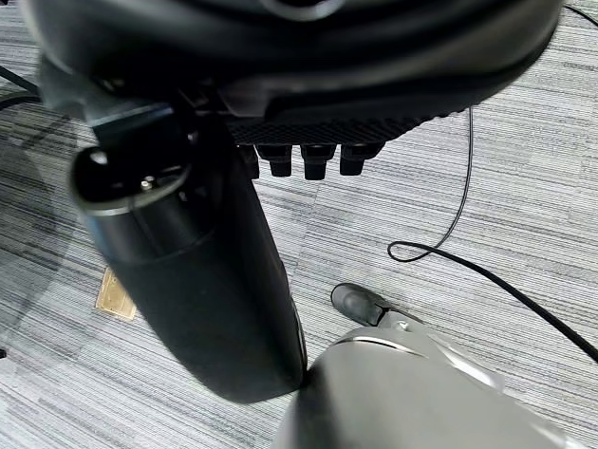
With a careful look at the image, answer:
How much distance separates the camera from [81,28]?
1.70 inches

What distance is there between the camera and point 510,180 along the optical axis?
565 millimetres

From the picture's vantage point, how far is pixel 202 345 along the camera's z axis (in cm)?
6.5

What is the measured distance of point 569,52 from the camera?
0.575 metres

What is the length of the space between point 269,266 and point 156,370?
30.22 inches

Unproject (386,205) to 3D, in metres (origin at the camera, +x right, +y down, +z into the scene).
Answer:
(0.188, -0.041, 0.610)

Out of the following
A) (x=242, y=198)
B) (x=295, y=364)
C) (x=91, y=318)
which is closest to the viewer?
(x=242, y=198)

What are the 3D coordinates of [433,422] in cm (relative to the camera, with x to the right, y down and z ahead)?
(4.7, 6.9, 9.7)

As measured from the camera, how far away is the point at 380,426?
9.1 cm

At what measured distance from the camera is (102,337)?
0.715 m

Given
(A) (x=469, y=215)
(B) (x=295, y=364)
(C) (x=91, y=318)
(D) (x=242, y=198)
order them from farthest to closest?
(C) (x=91, y=318) > (A) (x=469, y=215) > (B) (x=295, y=364) > (D) (x=242, y=198)

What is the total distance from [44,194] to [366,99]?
3.546 feet

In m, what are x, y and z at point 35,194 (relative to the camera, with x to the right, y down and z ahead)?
(-0.774, -0.089, 0.839)

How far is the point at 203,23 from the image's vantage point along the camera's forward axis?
0.143 feet

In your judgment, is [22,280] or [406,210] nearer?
[406,210]

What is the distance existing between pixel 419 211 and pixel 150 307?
1.983 ft

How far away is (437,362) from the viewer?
14.6cm

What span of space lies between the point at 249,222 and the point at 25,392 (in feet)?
3.612

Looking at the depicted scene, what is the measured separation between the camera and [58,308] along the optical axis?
759 mm

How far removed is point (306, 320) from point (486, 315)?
0.353 m

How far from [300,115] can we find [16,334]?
111.8 cm

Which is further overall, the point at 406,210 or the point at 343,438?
the point at 406,210
